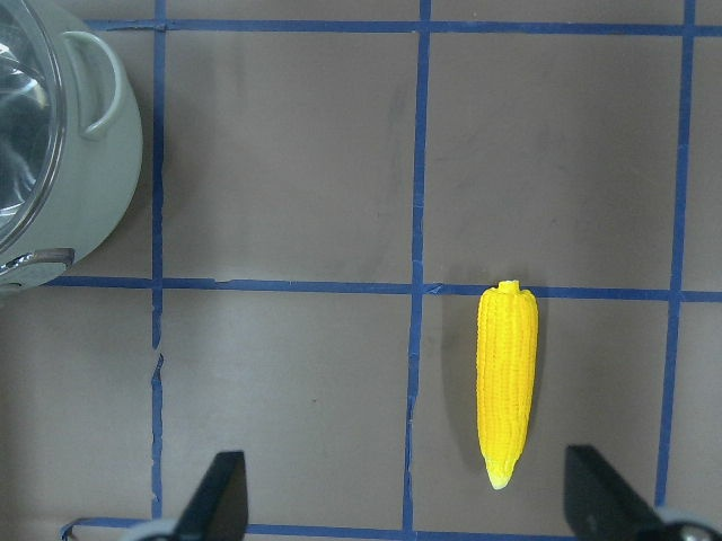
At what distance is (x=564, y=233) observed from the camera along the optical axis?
1.569 ft

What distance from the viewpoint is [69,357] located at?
0.503 m

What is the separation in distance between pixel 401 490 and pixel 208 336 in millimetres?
236

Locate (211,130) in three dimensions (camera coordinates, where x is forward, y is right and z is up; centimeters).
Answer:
(48.2, -13.9, 13.1)

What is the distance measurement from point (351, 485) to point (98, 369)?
267mm

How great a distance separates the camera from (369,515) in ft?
1.655

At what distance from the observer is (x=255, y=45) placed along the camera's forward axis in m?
0.475

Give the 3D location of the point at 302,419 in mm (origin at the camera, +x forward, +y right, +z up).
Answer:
(499, -57, -141)

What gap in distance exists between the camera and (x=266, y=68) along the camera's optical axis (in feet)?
1.562

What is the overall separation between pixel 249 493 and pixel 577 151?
44.4 centimetres

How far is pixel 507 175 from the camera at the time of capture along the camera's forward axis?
47.6 centimetres

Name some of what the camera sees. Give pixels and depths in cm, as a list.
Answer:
- corn (507, 378): 44.5 cm

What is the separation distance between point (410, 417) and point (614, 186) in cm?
28.3

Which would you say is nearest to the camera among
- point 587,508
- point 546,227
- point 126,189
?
point 587,508

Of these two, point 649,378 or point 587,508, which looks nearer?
point 587,508

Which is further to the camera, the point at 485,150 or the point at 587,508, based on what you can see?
the point at 485,150

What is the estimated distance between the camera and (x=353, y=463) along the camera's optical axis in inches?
19.72

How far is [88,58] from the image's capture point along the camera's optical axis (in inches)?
14.82
